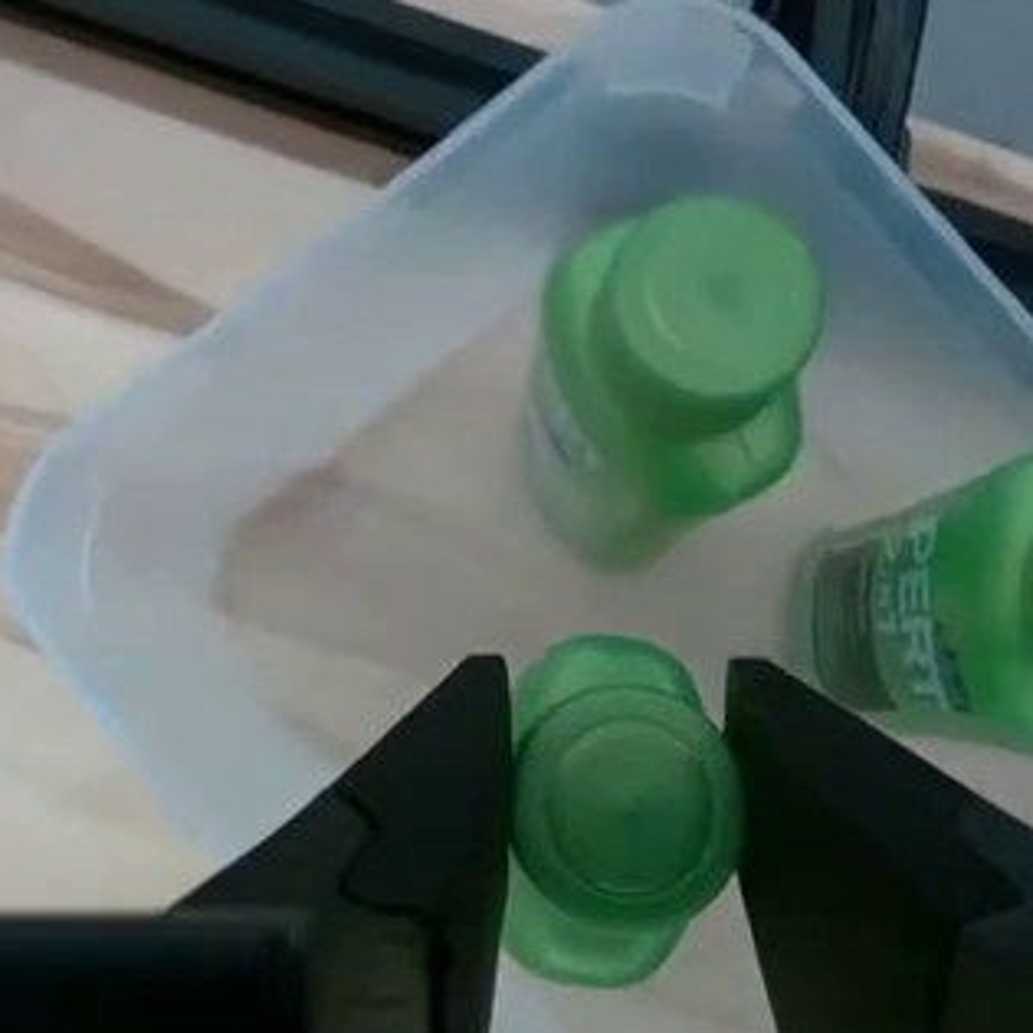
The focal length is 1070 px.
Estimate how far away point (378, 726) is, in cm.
19.3
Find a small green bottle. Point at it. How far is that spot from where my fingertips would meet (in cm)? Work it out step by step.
Where the fingertips would meet: pixel (627, 702), depth ≈ 10.9 cm
Small green bottle: pixel (631, 798), depth ≈ 8.8 cm
Ahead = object depth − fingertip depth = 8.8 − 10.9 = -2.1 cm
Right of the fingertips ≈ -0.2 cm
Down from the fingertips ≈ 0.4 cm
Distance = √(ahead² + right² + down²) = √((-2.1)² + (-0.2)² + 0.4²) = 2.1 cm
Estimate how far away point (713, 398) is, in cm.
10.5
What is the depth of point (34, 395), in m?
0.20
